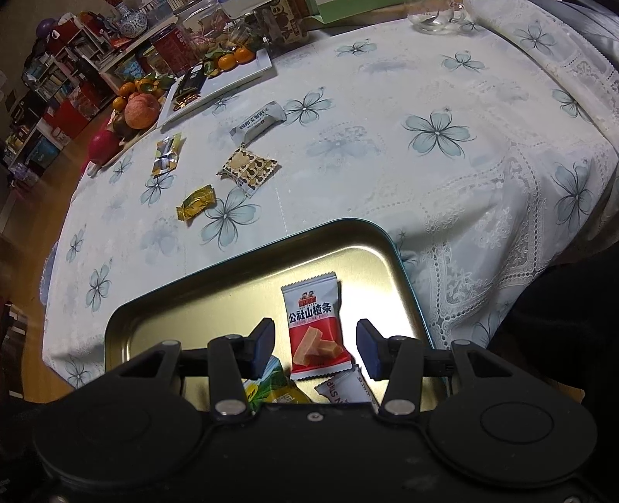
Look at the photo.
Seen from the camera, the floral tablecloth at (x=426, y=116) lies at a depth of 29.0 cm.
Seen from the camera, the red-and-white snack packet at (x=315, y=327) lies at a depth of 21.2 cm.
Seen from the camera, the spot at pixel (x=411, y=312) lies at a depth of 20.2 cm.
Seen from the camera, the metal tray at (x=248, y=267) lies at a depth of 25.0 cm.
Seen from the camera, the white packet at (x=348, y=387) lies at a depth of 18.5 cm.
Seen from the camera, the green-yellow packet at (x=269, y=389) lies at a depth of 18.6 cm.
